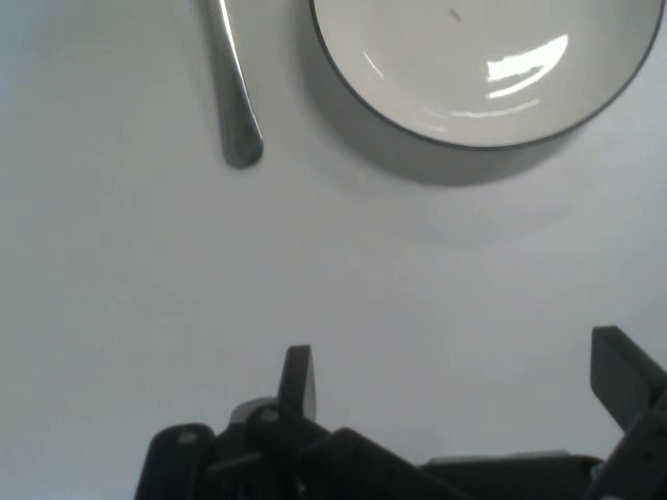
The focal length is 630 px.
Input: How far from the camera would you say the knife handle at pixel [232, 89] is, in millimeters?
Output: 358 mm
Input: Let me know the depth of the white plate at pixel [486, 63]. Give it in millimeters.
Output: 352 mm
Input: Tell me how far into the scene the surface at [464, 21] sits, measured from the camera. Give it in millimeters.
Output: 355 mm
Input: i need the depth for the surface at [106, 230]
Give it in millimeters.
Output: 355 mm
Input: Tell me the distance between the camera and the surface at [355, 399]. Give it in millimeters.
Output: 342 mm
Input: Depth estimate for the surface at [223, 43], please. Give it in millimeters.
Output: 359 mm
